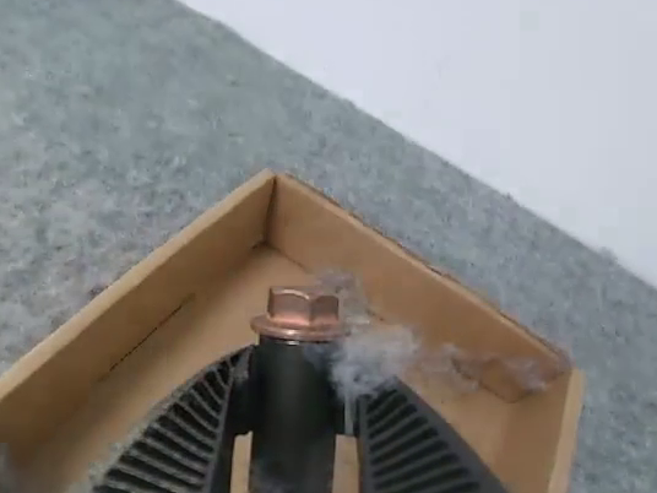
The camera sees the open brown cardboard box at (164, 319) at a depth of 10 inches.
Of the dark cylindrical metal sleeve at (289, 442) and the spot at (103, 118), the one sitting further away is the spot at (103, 118).
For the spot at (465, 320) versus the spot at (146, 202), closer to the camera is the spot at (465, 320).
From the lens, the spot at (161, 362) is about 9 inches away.
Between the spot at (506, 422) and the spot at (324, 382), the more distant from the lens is the spot at (506, 422).
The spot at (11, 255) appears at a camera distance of 10 inches.
